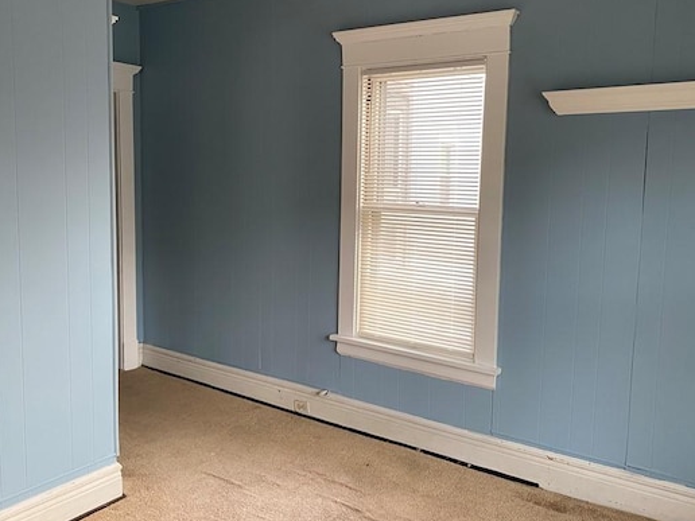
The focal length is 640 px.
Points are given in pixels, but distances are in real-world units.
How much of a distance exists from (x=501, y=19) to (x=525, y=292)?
48.8 inches

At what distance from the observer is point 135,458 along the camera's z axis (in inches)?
126

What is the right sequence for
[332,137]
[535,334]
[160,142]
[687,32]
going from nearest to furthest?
[687,32], [535,334], [332,137], [160,142]

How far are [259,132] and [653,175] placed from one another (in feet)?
7.17

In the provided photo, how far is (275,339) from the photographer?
388 cm

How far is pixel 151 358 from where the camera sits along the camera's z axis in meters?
4.59

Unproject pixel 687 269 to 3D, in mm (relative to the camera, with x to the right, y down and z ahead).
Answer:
(1358, 38, 2528)

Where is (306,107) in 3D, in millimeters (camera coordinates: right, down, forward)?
(-228, -858, 3574)

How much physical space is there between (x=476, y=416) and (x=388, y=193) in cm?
121

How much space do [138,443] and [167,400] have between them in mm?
616

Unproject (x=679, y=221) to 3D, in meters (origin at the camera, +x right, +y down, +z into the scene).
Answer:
(1.33, -0.16, 2.53)

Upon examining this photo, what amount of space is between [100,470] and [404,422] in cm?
148

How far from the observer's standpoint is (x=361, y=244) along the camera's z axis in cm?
345

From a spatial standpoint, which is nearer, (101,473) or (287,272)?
(101,473)

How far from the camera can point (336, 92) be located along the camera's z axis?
11.3ft

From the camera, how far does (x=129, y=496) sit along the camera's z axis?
9.35 feet

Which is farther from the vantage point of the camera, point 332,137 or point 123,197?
point 123,197

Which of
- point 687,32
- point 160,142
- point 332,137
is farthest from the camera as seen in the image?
point 160,142

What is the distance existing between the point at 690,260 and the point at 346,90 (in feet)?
6.06

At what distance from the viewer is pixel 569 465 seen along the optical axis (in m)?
2.87

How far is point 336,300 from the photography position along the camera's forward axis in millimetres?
3577

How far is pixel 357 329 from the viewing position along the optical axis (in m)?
3.52
